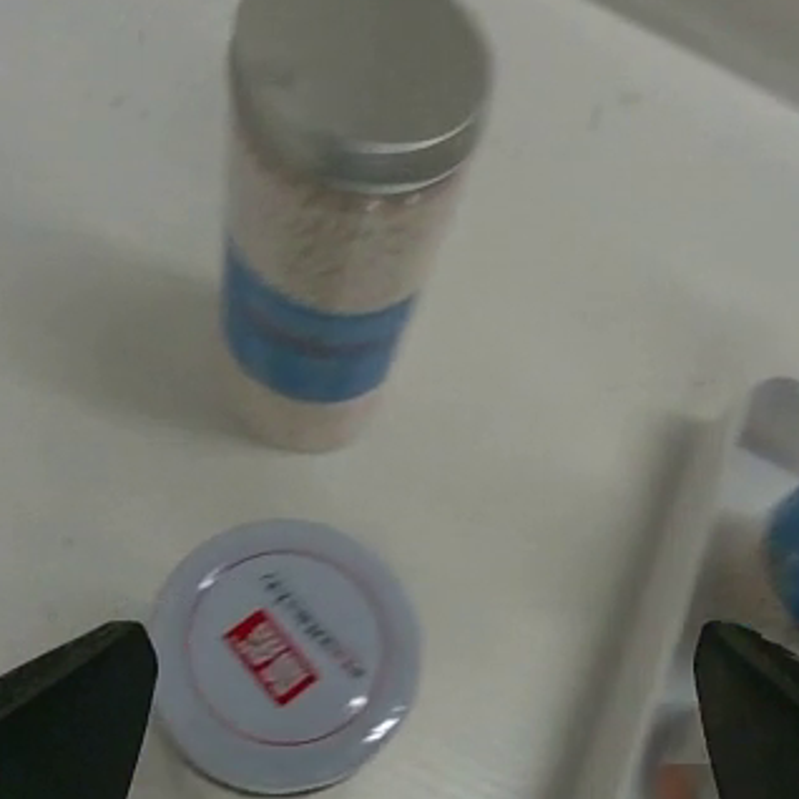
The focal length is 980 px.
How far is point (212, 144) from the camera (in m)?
0.376
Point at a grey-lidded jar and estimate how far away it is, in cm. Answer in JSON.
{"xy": [360, 69], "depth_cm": 21.2}
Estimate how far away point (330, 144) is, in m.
0.207
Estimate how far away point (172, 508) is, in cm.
32.1
